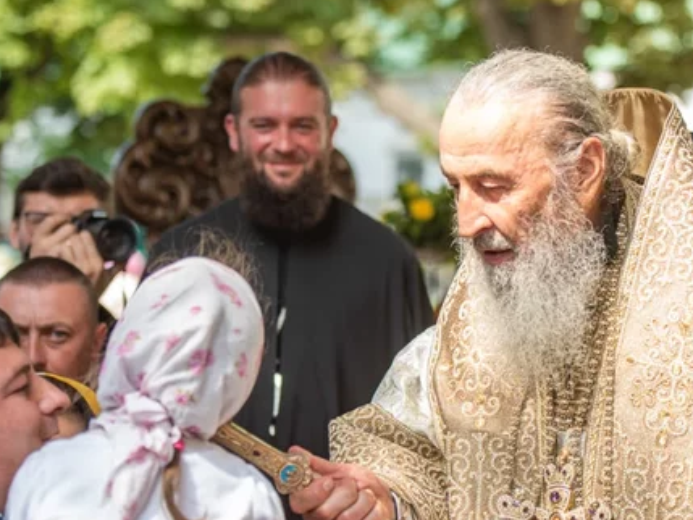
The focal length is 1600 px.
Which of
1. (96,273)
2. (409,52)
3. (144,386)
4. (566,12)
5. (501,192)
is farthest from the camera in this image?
(409,52)

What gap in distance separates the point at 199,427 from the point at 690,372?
113 cm

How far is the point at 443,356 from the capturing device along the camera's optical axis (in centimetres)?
380

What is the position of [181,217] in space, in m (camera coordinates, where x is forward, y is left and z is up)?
(7.21, 0.74, 0.19)

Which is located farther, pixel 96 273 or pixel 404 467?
pixel 96 273

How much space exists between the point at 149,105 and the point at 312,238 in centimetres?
156

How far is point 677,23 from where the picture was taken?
14361 mm

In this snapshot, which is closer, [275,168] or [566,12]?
[275,168]

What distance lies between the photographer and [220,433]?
3.08m

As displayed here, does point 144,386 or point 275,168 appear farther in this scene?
point 275,168

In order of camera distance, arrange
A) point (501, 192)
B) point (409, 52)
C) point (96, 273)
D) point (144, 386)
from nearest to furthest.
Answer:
point (144, 386)
point (501, 192)
point (96, 273)
point (409, 52)

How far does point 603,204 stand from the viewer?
3.73 meters

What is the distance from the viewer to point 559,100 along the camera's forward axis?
361 centimetres

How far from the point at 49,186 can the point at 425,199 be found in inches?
72.3

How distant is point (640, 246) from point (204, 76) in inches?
467

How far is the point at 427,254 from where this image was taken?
7345mm

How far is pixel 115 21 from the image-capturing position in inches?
572

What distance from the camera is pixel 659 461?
3.44m

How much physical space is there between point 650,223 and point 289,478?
1.03 metres

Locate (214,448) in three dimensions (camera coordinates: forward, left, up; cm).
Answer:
(304, 25, -36)

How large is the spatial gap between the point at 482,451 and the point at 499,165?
66 cm

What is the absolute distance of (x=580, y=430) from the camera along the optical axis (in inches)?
144

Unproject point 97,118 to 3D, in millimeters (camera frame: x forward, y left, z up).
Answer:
(20709, 3212, 1826)
